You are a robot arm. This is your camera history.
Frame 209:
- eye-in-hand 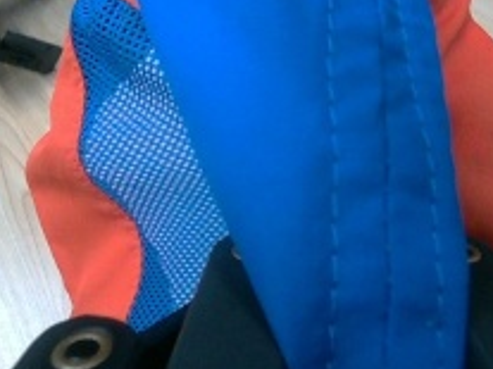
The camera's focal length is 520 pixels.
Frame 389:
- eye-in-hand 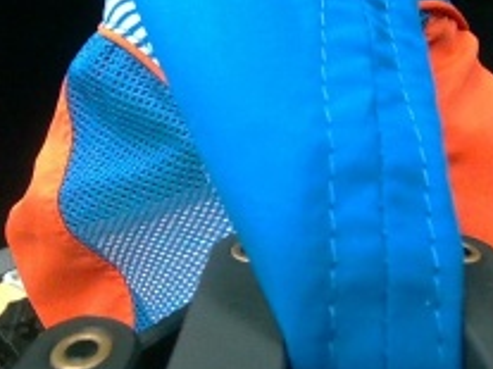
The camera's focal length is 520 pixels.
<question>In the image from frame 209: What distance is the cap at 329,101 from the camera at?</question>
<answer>6.9 cm</answer>
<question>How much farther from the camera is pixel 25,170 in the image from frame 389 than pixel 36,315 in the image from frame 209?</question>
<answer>115.2 cm</answer>
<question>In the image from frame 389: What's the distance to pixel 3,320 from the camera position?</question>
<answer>45.8 cm</answer>
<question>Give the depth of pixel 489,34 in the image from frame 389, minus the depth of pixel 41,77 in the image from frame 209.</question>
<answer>116.1 cm</answer>
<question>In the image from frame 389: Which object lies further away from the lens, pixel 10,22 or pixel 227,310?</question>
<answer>pixel 10,22</answer>
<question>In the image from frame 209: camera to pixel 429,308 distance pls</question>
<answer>6.4 cm</answer>
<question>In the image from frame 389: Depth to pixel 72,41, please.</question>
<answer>131.8 cm</answer>
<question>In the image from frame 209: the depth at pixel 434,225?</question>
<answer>6.6 cm</answer>
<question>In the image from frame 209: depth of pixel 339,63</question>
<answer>7.0 cm</answer>
